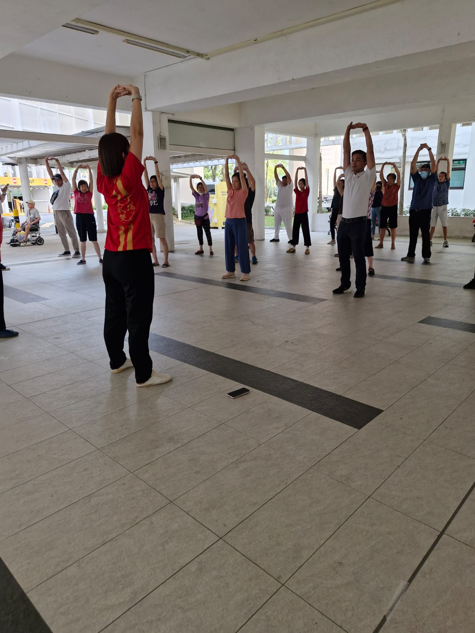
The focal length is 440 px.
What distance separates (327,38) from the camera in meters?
6.40

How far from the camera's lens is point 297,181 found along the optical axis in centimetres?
970

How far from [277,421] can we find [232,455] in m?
0.44

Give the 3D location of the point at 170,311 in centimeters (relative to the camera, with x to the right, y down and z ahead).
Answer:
(-78, -6, 507)

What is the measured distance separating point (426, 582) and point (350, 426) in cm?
105

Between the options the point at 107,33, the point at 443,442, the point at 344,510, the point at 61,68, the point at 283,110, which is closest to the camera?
the point at 344,510

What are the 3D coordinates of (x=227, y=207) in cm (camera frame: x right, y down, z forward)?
(-14, -158, 636)

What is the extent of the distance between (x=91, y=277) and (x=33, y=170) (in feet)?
76.9

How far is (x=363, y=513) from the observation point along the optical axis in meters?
1.83

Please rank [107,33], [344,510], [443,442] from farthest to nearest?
[107,33], [443,442], [344,510]

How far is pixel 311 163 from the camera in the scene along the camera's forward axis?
47.5 feet

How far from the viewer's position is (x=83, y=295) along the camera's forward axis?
5887mm

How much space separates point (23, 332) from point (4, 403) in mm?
1654

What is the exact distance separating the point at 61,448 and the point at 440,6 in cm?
648

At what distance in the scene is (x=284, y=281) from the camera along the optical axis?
663cm

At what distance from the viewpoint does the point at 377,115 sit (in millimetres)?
12789

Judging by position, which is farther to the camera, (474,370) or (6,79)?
(6,79)

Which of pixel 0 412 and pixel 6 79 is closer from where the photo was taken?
pixel 0 412

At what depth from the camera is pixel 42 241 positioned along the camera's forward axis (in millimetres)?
12805

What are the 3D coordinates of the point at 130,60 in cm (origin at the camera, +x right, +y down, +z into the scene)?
(-198, -475, 813)

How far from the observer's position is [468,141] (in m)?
15.0

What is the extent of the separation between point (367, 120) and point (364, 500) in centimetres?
1331

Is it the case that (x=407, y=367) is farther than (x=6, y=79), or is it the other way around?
(x=6, y=79)
